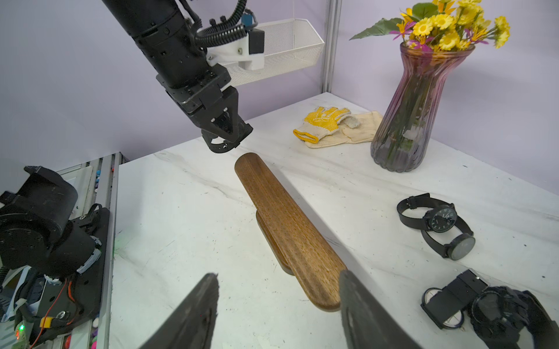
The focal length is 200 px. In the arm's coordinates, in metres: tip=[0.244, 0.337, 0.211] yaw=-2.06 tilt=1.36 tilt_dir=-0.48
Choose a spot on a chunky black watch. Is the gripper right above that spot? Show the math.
Chunky black watch: at (441, 218)
Spot straight below the gripper: below the image
Gap right in the image ≈ 0.234 m
Gap up in the image ≈ 0.142 m
Image right, in the arm's axes = (cos(yaw), sin(yaw)) = (cos(-2.06), sin(-2.06)) = (-0.470, -0.883)
Image up, in the arm's axes = (-sin(yaw), cos(yaw)) = (0.883, -0.470)
Move = gap right · image right + gap up · image up = 0.234 · (-0.470, -0.883) + 0.142 · (0.883, -0.470) = (0.015, -0.273) m
New position = tip + move = (0.244, 0.337) + (0.015, -0.273) = (0.259, 0.064) m
Distance to move = √(0.015² + (-0.273)²) = 0.273 m
Lined up (within 0.02 m)? 0.273 ≥ 0.02, so no
